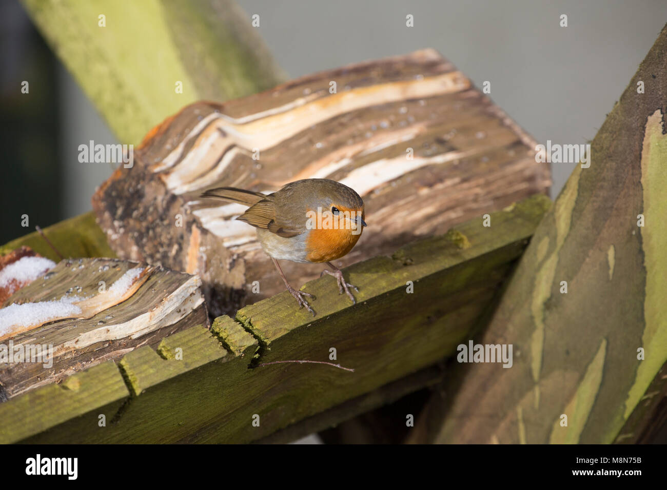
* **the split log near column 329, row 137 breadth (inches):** 6.0
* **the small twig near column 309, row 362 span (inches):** 2.6
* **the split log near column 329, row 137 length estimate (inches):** 13.7
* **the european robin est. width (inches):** 3.0
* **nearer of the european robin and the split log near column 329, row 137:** european robin
